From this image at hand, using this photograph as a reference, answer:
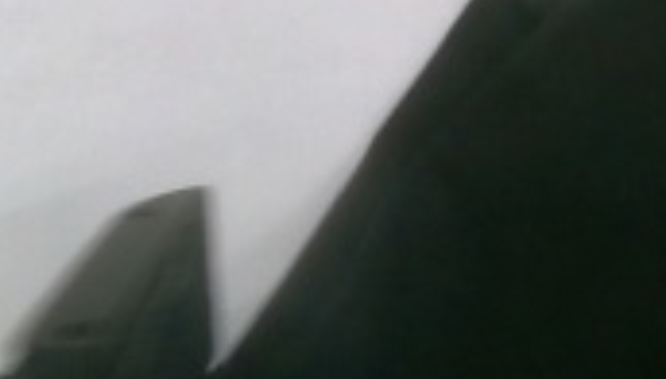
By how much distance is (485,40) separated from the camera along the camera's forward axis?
148 mm

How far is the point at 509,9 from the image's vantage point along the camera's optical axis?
6.08 inches

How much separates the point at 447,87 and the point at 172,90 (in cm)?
4.7

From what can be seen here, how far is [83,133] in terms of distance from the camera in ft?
0.46

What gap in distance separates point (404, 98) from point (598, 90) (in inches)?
1.34

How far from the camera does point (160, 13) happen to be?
0.15 m

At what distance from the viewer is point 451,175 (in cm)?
12.7

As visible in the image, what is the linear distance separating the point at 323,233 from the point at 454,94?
0.04m

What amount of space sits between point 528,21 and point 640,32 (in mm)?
22

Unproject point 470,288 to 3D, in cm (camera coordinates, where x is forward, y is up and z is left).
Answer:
(11.3, -1.3, -1.9)

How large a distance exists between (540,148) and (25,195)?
3.22 inches

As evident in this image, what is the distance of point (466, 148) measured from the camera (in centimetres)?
13.1

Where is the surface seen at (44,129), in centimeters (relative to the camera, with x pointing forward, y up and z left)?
(13.9, 1.0, 4.7)

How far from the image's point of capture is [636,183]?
130mm

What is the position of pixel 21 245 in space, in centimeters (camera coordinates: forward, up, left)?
(13.0, -0.9, 4.8)

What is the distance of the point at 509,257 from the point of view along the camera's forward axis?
0.12 metres

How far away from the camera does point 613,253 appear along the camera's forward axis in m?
0.12
